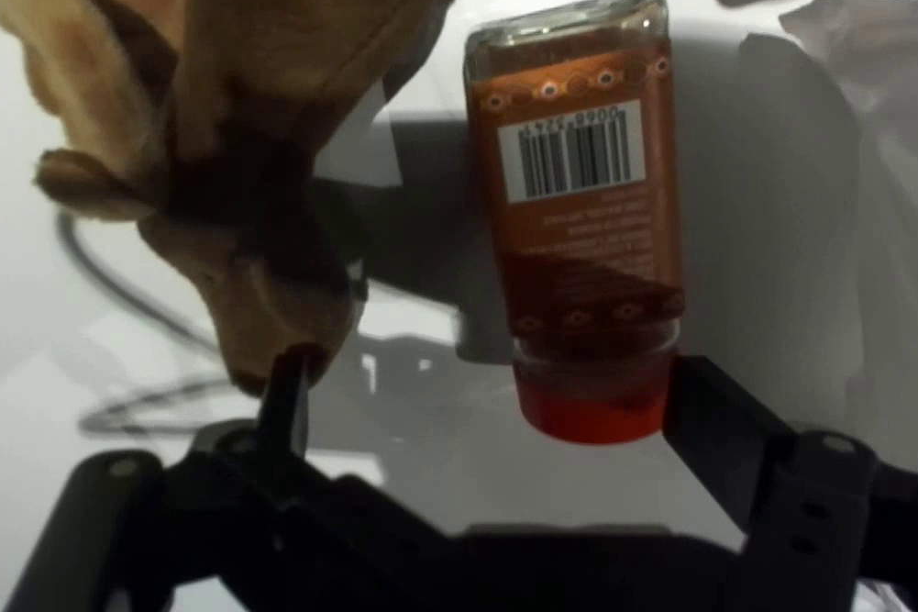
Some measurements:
(1) Would the orange label located at 584,191 make it through a 80mm-wide passage?
Solution: Yes.
(2) how long the orange label located at 584,191 is? A rough figure will do.
Solution: Roughly 62mm.
